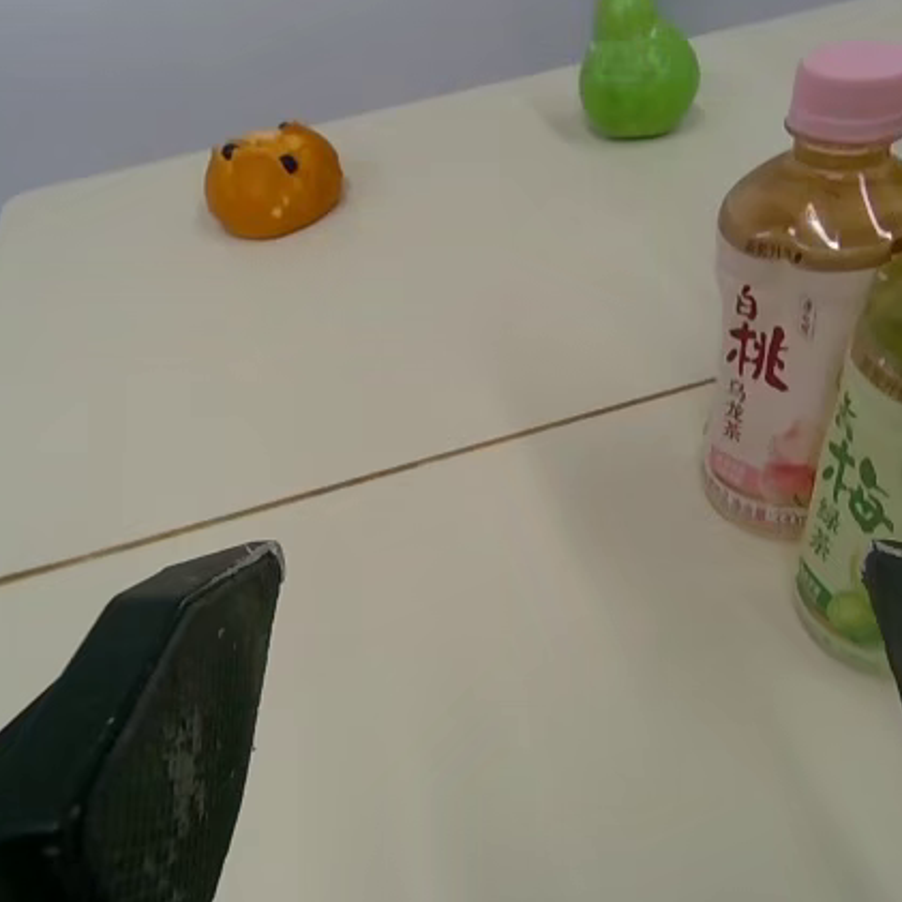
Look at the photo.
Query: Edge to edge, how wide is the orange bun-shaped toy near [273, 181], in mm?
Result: 82 mm
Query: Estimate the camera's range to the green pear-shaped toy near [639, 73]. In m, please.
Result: 0.509 m
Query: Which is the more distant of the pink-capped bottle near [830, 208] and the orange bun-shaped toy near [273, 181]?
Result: The orange bun-shaped toy
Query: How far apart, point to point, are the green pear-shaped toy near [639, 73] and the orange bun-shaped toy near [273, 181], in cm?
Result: 22.9 cm
